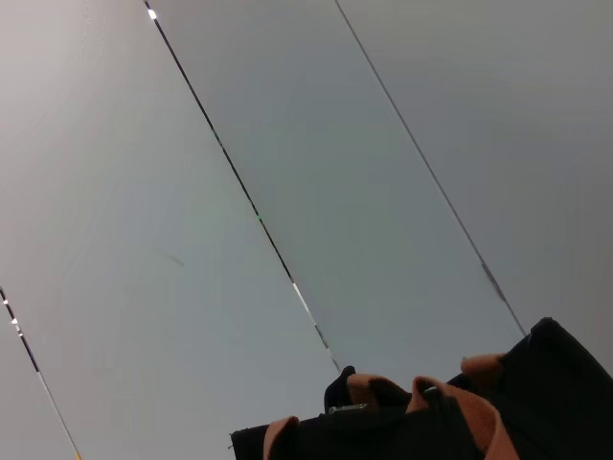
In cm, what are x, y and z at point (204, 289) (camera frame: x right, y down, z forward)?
(-16.7, 9.1, 89.7)

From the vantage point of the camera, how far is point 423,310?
0.756 meters

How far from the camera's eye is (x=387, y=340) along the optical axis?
82.6 centimetres

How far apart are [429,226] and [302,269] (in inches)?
11.03

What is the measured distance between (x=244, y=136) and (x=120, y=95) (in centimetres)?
20.7

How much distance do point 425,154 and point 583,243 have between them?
19.9 cm

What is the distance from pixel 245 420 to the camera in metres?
0.870

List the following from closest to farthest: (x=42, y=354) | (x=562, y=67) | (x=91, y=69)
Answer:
(x=562, y=67) < (x=42, y=354) < (x=91, y=69)

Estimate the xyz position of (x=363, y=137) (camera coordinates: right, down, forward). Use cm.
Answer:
(6.5, -12.0, 74.4)

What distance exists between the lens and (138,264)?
33.99 inches

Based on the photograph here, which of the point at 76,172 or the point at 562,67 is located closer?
the point at 562,67

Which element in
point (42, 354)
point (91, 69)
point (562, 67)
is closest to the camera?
point (562, 67)

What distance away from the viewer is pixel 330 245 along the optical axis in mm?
858

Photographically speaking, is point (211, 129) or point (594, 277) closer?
point (594, 277)

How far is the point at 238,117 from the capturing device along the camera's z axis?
3.041ft

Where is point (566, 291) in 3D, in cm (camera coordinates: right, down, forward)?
(25.9, 6.2, 59.8)

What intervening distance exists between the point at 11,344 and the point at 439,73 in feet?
2.074

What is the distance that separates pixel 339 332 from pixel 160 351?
0.269 m

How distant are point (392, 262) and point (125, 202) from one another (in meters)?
0.413

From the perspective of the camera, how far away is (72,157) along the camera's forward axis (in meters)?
0.869

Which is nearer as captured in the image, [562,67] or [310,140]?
[562,67]

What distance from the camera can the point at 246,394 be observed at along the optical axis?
0.881 m

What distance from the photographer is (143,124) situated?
93.3cm
